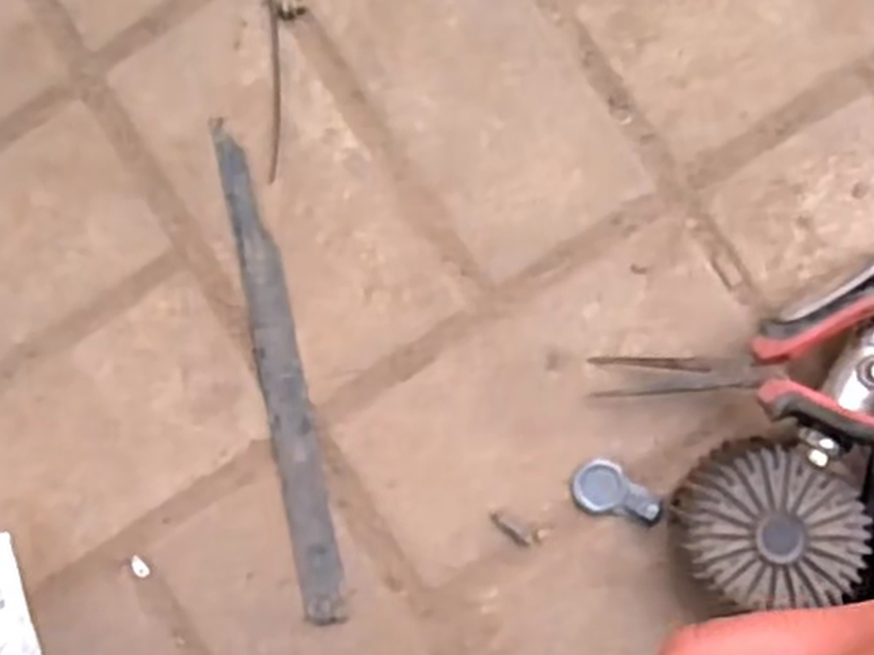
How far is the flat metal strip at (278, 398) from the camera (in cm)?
45.5
